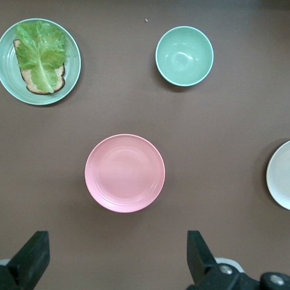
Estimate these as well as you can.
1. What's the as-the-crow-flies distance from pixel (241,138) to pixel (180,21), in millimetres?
330 millimetres
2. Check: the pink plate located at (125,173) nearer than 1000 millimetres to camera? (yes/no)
Yes
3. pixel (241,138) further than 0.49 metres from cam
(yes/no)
Yes
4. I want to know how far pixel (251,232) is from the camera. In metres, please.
0.640 metres
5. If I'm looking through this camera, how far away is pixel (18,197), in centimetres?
58.0 centimetres
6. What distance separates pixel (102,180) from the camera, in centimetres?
59.4 centimetres
